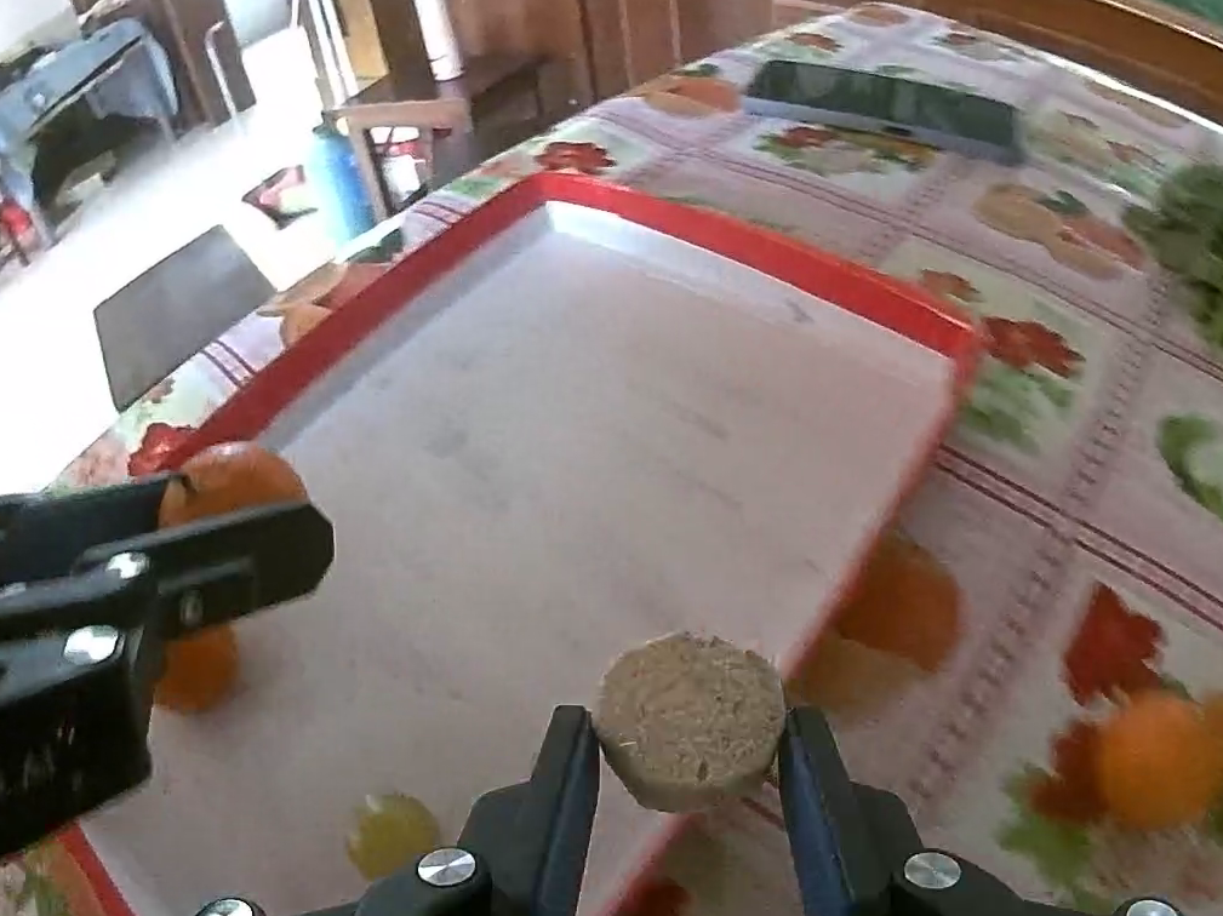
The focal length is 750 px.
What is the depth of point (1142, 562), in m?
0.201
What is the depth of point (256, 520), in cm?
11.6
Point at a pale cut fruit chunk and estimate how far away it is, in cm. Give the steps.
Position in the image: (692, 720)
Edge pixels: (602, 751), (783, 686)
Size in the image = √((783 − 602)² + (751 − 686)²) = 192 px
True size ≈ 2.9 cm
Depth = focal length × true size ÷ size in the image = 750 × 2.9 ÷ 192 = 11.3 cm
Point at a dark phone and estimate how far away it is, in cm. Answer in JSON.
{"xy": [886, 106], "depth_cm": 36.5}
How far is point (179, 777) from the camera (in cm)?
17.4
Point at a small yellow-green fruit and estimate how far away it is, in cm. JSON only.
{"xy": [392, 829], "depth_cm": 14.7}
